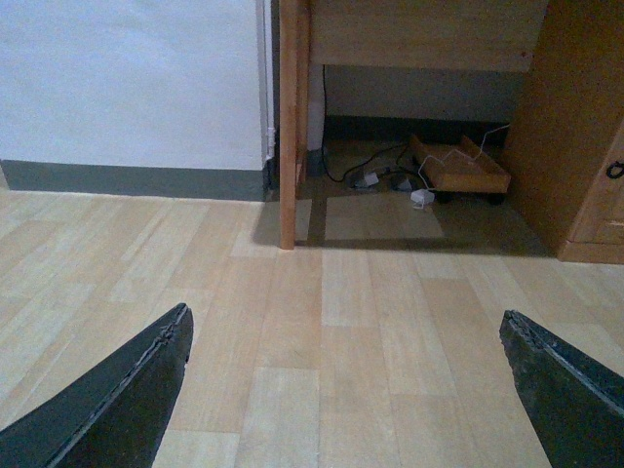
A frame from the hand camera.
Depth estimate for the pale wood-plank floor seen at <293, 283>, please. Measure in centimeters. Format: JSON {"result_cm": 94.2}
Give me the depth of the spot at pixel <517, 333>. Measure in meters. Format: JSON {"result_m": 0.093}
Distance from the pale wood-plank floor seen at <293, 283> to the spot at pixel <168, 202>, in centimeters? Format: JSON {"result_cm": 59.3}
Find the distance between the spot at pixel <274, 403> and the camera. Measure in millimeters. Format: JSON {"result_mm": 656}
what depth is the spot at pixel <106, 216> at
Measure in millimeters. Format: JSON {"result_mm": 1187}
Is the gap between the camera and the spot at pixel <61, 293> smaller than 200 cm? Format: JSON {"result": true}
